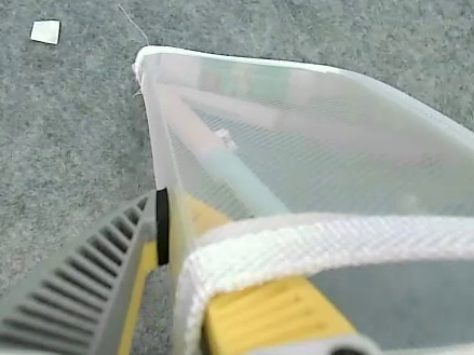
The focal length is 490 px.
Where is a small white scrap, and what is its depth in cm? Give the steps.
Location: (45, 30)
Endpoints: (31, 32), (58, 32)
Size in the image = 58 - 31 = 27 px
Actual size ~ 1.4 cm
Depth = focal length * actual size / size in the image = 490 * 1.4 / 27 = 25.4 cm
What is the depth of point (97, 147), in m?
0.27
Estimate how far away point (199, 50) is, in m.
0.28
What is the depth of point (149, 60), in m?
0.28
